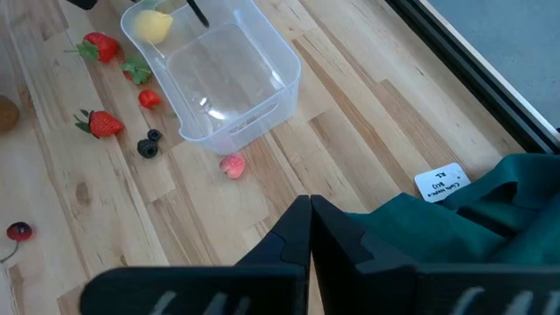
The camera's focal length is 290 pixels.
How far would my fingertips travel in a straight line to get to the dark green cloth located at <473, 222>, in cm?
The fingertips are 23.4cm from the dark green cloth located at <473, 222>.
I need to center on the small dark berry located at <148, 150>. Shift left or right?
My answer: left.
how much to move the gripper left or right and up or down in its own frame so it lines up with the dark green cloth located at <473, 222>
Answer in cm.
Aligning the claw with the dark green cloth located at <473, 222> in gripper coordinates takes 16.9cm right and 9.4cm down.
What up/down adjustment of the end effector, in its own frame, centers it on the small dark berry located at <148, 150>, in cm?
The gripper's vertical error to the small dark berry located at <148, 150>, expressed in its own frame, is 6.0cm down.
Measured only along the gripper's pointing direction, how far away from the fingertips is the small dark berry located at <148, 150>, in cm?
24.4cm ahead.
